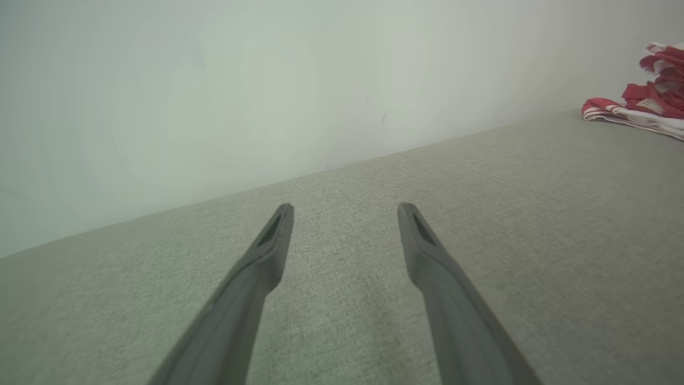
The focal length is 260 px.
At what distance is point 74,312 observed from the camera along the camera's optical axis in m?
0.169

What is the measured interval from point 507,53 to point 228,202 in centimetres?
58.1

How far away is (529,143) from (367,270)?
28.1 centimetres

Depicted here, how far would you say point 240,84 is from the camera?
0.384 m

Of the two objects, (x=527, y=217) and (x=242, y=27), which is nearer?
(x=527, y=217)

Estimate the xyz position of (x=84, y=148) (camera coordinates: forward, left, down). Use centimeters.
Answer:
(35.8, 37.3, -8.0)

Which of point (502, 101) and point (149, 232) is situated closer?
point (149, 232)

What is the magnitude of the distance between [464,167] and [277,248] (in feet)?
0.797

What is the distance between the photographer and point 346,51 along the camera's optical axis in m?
0.408

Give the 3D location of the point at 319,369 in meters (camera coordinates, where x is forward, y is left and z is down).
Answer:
(0.125, 0.011, 0.081)

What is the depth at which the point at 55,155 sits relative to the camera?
349 mm

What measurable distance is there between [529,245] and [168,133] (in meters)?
0.464

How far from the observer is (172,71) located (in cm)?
35.0

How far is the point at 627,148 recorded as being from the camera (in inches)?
10.75

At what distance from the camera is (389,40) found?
0.421m

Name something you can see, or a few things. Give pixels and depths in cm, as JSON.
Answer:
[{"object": "pale wall", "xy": [214, 79], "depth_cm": 37.1}]

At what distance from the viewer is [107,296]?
177 mm
